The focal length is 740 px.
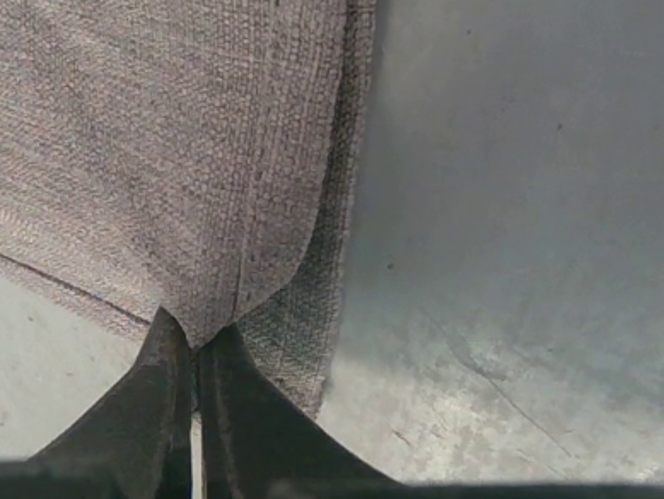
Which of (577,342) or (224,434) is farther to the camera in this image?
(577,342)

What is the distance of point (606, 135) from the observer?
0.302 feet

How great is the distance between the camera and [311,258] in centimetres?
12.4

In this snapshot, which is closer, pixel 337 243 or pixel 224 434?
pixel 224 434

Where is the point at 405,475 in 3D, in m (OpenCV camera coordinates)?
(0.014, 0.045, 0.151)

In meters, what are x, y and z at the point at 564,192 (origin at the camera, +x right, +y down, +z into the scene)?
(0.029, -0.007, 0.099)

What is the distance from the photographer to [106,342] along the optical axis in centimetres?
17.7

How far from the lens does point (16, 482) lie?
3.1cm

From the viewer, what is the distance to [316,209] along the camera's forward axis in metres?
0.12

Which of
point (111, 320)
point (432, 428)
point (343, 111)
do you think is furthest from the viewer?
point (111, 320)

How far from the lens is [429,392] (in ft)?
0.44

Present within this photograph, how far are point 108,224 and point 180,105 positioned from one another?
39 millimetres

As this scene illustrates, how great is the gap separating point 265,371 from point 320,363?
0.01 m

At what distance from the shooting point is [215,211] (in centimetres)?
12.5

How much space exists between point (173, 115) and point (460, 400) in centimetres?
6.8

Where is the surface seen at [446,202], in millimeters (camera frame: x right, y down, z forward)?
(15, -7, 107)

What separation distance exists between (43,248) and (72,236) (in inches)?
0.57

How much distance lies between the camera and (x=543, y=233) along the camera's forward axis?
4.09 inches

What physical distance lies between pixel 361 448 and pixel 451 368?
35 millimetres

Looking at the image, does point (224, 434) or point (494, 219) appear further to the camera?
point (494, 219)

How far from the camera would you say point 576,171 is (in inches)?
3.80

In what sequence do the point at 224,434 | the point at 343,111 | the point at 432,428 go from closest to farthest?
the point at 224,434 < the point at 343,111 < the point at 432,428

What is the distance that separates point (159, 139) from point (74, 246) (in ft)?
0.15
